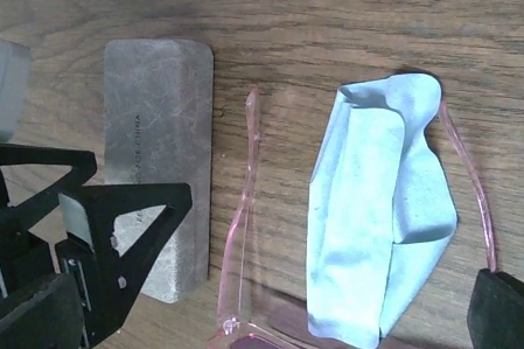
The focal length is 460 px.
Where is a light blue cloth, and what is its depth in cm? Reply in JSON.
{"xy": [382, 213], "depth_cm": 22.9}
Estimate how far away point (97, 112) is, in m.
0.351
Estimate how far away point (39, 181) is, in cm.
40.5
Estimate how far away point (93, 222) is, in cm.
18.5
